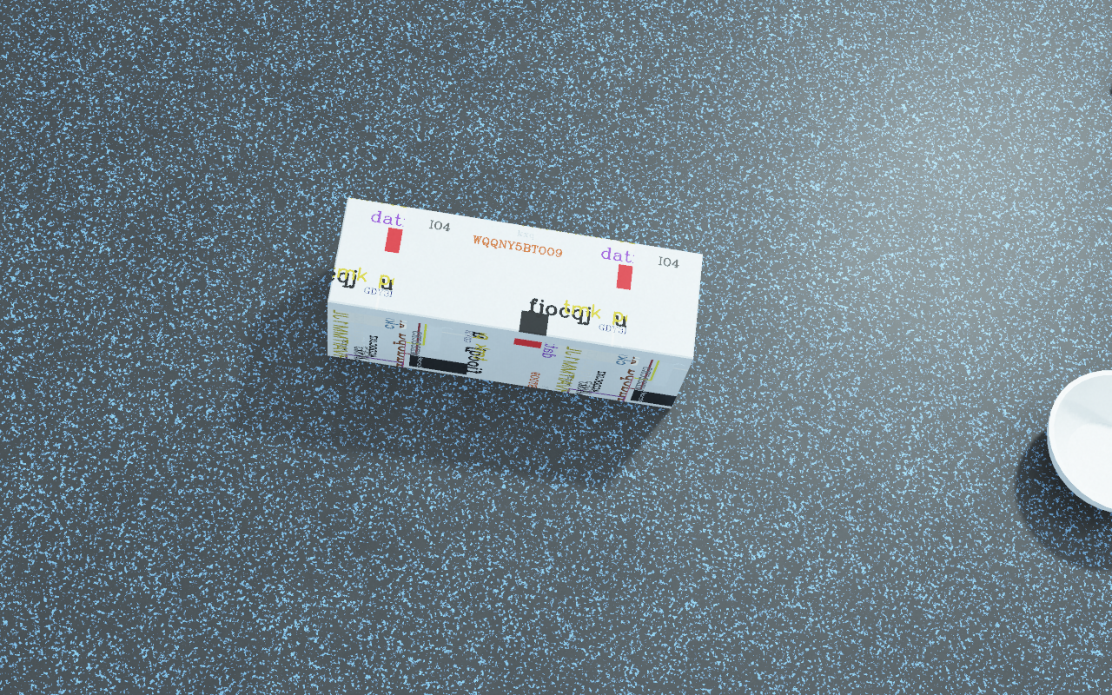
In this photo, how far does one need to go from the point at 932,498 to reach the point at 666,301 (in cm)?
19.8

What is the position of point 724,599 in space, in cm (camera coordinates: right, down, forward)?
(9.3, 13.9, 98.5)

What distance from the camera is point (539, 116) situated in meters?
1.103

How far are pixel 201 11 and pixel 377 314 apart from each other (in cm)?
27.0

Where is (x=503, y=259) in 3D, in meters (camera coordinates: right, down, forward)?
(-0.029, -0.048, 0.978)

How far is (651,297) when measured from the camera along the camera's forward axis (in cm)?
97.9

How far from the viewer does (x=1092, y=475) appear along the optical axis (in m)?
1.039

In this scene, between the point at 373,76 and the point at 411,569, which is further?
the point at 373,76

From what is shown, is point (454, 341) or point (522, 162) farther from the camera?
point (522, 162)

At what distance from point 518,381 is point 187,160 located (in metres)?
0.241

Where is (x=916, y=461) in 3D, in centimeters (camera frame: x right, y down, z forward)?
(20.9, 6.6, 103.4)

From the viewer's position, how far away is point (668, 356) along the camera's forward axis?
967mm

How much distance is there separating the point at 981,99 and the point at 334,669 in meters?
0.552

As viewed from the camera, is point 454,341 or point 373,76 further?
point 373,76

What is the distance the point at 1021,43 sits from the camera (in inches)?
46.09

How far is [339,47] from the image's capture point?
1108 mm

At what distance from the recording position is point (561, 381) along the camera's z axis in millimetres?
1013

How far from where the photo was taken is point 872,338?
106.5 cm

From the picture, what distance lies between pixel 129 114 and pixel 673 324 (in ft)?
1.176

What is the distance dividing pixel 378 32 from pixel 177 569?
0.366m

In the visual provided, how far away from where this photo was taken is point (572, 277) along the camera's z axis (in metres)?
0.978
